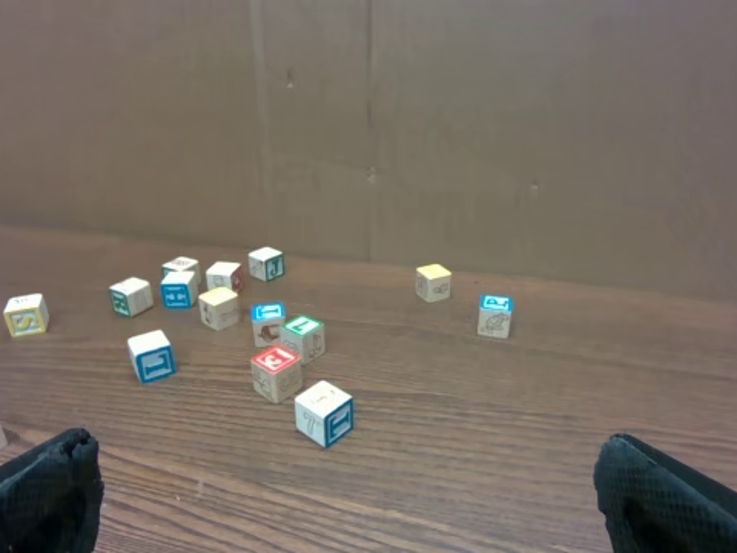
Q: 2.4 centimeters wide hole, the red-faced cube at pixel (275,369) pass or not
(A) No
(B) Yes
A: A
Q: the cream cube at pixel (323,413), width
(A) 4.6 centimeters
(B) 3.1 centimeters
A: A
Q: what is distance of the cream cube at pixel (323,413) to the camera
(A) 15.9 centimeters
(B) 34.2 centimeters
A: B
